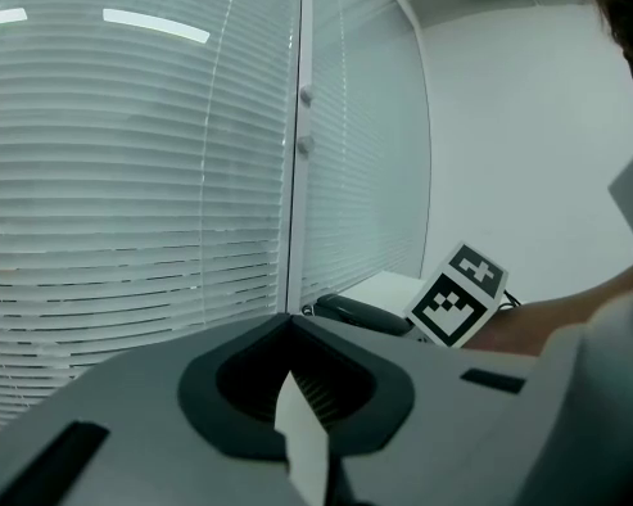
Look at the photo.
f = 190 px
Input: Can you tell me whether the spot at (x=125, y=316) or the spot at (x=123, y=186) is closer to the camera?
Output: The spot at (x=123, y=186).
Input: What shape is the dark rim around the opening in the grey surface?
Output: It is roughly hexagonal with rounded corners.
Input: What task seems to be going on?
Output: Someone seems to be holding or wearing a block with printed markers near the device, perhaps for tracking, but the exact task isn't clear.
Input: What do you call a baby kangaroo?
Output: A joey.
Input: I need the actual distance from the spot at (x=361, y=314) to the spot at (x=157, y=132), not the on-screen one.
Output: I'd say 0.386 metres.
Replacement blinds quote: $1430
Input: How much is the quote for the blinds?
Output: $1430
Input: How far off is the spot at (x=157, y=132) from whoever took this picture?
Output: 0.168 metres, roughly.
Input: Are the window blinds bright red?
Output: No, they're whitish.
